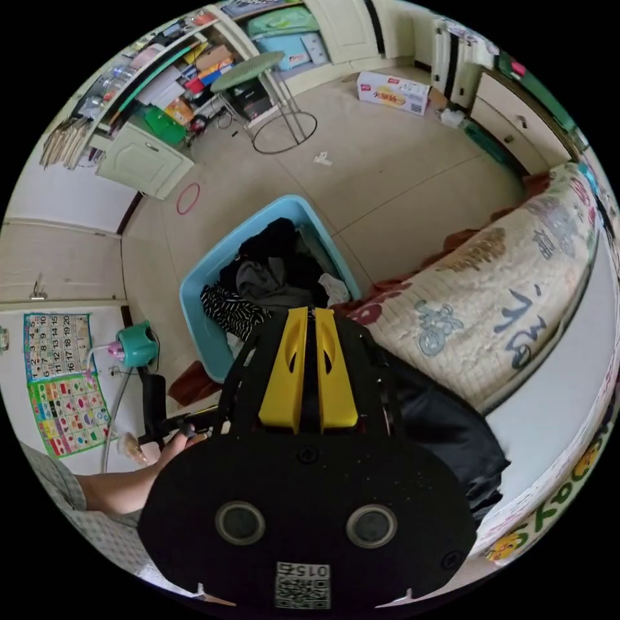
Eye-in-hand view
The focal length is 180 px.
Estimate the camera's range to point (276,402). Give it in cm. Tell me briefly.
Point (276,402) sits 6.4cm from the camera.

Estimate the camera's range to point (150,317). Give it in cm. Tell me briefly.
Point (150,317) sits 109.6cm from the camera.

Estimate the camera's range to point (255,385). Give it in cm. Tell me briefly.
Point (255,385) sits 7.0cm from the camera.

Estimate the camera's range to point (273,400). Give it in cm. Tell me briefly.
Point (273,400) sits 6.5cm from the camera.

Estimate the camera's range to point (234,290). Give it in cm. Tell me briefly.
Point (234,290) sits 60.6cm from the camera.

